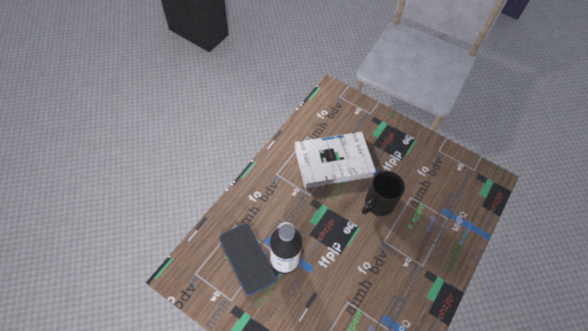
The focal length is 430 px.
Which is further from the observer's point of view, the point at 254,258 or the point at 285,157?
the point at 285,157

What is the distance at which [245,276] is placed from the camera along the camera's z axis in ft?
3.023

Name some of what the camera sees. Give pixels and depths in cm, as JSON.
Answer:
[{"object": "phone", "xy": [247, 259], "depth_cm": 94.0}, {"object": "bottle", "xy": [285, 249], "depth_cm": 82.2}, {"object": "book", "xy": [334, 159], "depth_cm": 105.7}, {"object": "mug", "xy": [386, 189], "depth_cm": 104.1}]

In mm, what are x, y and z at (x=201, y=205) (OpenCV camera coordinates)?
(-442, 189, 2038)

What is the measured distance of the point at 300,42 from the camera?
2606 mm

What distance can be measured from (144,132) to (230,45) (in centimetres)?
75.8

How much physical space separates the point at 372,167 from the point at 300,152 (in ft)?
0.591

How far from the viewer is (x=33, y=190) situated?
6.700ft

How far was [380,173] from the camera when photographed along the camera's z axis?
97.3 centimetres

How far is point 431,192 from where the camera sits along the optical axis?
1.052m

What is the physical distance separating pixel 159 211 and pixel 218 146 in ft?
1.451

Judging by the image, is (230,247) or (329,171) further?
(329,171)

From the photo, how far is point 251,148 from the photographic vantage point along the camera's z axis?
2208mm

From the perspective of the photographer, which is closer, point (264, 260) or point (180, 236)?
point (264, 260)

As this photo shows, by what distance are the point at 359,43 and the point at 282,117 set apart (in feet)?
2.445

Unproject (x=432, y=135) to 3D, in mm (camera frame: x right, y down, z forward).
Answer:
(367, -79, 1138)

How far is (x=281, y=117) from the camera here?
7.594ft

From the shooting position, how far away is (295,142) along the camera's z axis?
108.0 cm
